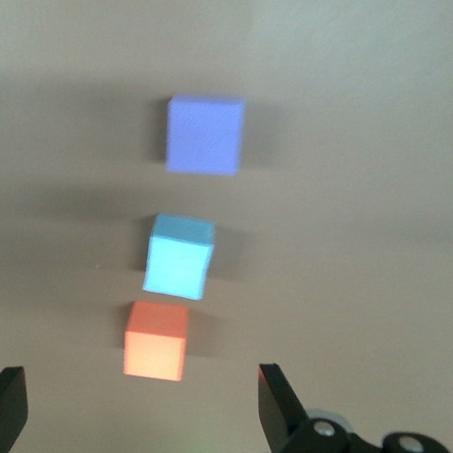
Question: Would you need to add to the orange block at pixel 156,333's x-coordinate to reach the centre's x?
Answer: yes

Question: If a waterline drawn on the image rose steadily from its bottom edge, which of the orange block at pixel 156,333 or the blue block at pixel 181,247 would it reach first?
Answer: the orange block

Question: To drag the orange block at pixel 156,333 away from the centre of the photo, which way should it be pulled, right or left?
Answer: left

